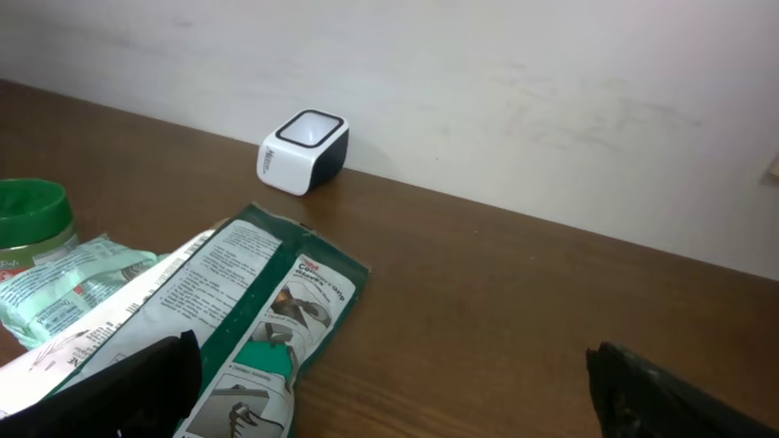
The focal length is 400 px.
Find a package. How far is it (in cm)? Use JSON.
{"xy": [50, 296], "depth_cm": 26.8}
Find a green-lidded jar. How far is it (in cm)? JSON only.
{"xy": [39, 237], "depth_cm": 28.0}
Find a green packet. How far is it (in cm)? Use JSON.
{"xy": [263, 291], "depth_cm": 31.1}
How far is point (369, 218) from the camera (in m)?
0.53
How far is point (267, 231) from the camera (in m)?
0.36
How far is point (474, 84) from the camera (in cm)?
56.0
